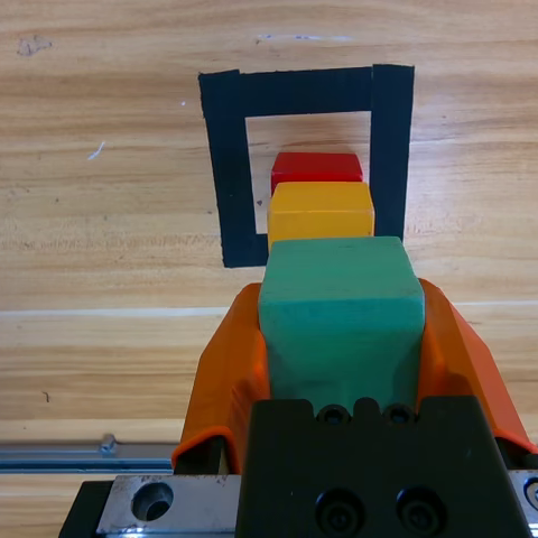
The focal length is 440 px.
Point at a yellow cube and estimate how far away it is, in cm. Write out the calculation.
Pixel: (319, 214)
Endpoints: (268, 219), (371, 201)
Apparent span = √((371 − 268)² + (219 − 201)²) = 105 px
Real span ≈ 3.9 cm
Distance from the camera = focal length × real span / apparent span = 440 × 3.9 / 105 = 16.3 cm
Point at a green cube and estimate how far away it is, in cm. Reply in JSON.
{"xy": [341, 302], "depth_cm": 11.0}
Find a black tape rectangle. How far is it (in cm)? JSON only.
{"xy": [224, 169], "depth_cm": 23.0}
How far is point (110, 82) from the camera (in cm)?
21.2
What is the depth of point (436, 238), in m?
0.245
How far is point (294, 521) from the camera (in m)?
0.062
